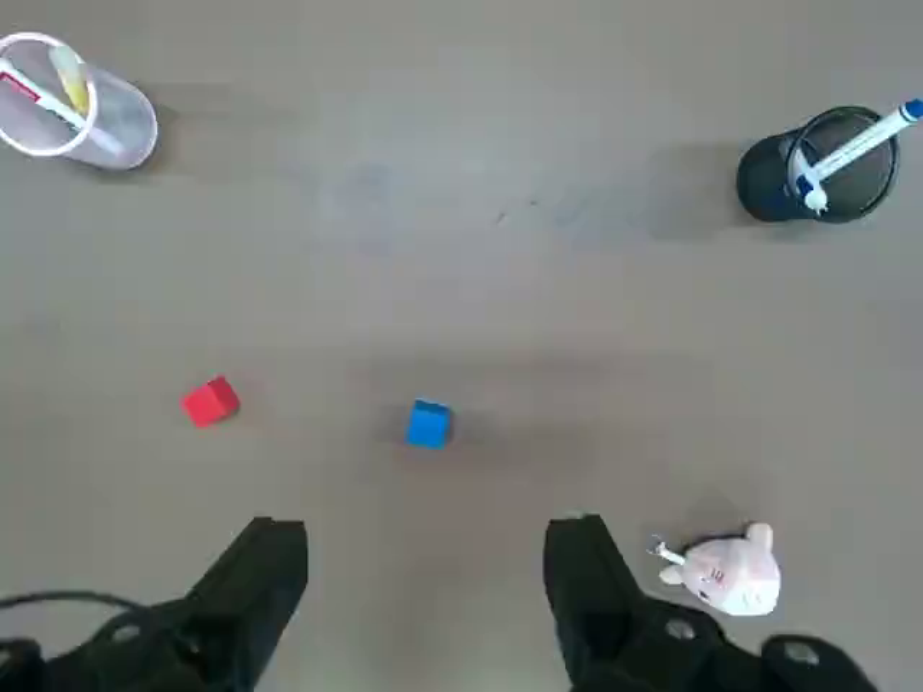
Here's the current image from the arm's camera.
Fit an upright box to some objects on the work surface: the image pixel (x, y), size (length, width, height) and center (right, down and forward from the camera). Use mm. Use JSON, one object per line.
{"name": "red cube", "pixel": [211, 402], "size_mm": [39, 36, 36], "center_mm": [-246, 54, 552]}
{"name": "blue cube", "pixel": [429, 424], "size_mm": [39, 39, 34], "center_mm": [-32, 76, 558]}
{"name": "white plush keychain", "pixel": [733, 575], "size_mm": [122, 68, 65], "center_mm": [269, 232, 570]}

